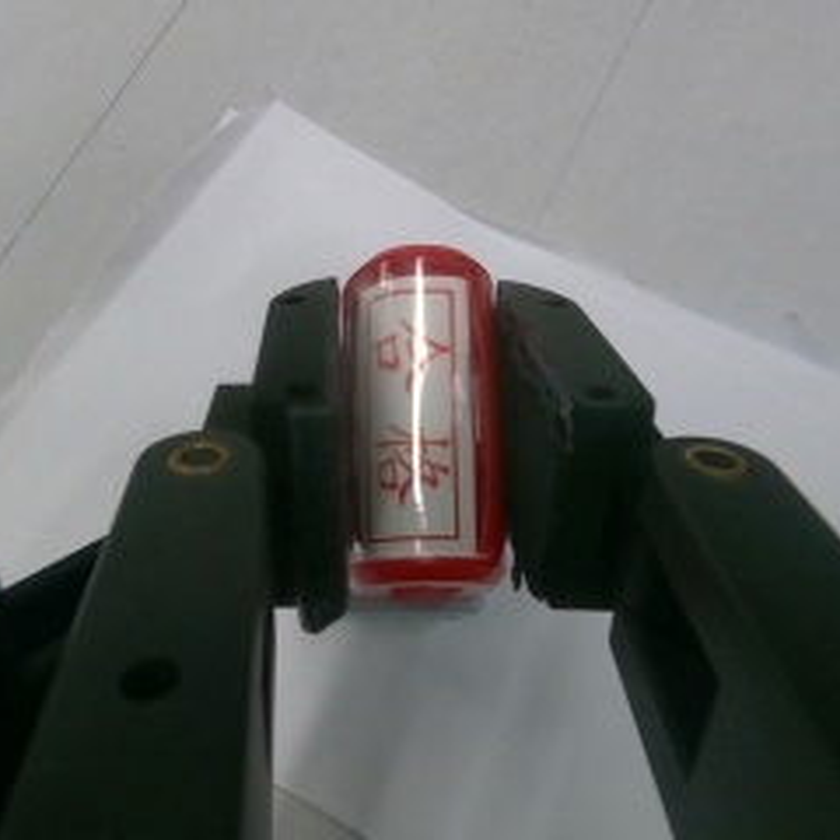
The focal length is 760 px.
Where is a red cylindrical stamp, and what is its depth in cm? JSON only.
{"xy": [418, 295], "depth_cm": 10.6}
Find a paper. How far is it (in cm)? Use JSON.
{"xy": [460, 733], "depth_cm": 12.6}
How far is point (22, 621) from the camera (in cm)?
7.2
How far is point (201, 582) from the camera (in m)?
0.063
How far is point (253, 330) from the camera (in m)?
0.146
